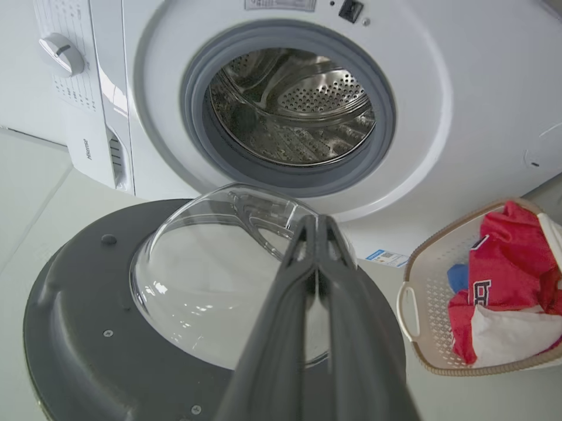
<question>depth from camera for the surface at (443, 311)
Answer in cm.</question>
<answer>55.1 centimeters</answer>
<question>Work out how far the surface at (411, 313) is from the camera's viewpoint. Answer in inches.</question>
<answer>21.6 inches</answer>
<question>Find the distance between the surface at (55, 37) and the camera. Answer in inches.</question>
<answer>15.4 inches</answer>
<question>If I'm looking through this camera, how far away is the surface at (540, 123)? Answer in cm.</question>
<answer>37.0 centimeters</answer>
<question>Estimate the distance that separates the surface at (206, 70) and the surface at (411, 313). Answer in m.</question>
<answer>0.554 meters</answer>
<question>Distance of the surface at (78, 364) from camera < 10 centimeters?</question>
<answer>no</answer>
